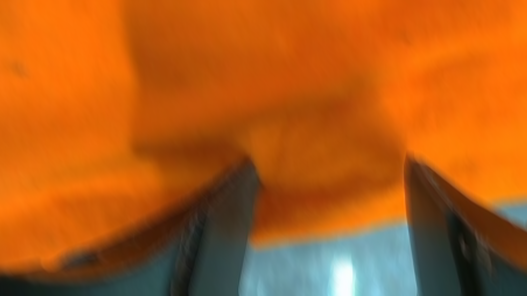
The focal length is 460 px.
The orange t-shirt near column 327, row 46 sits 0.041m from the gripper's fingertips.
